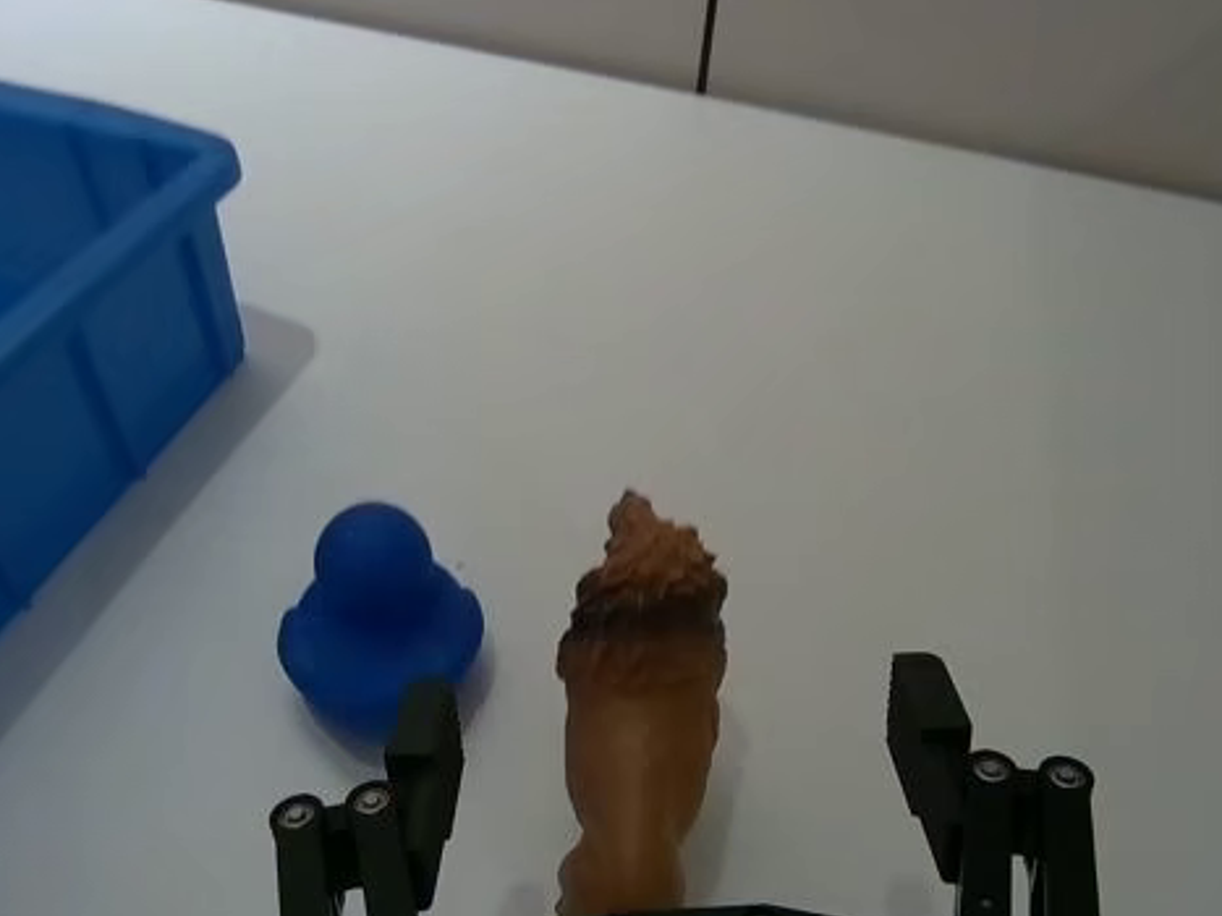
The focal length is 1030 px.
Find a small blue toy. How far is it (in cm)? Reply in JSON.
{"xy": [383, 621], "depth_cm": 23.0}
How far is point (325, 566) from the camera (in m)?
0.23
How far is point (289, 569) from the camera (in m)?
0.28
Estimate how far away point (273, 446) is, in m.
0.31
